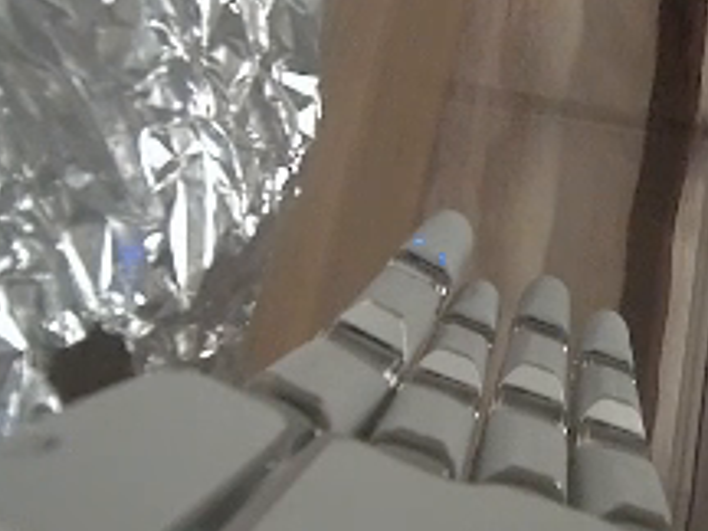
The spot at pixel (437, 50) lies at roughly 19.1 in from the camera.
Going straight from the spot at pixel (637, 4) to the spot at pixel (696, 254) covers 6.8 in.
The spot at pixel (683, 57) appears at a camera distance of 19.2 in.
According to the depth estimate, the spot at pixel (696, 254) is 18.7 in from the camera.
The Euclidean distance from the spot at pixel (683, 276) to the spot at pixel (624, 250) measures 1.8 in.
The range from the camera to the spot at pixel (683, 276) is 18.8 in.
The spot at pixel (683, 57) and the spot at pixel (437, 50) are 7.0 in apart.
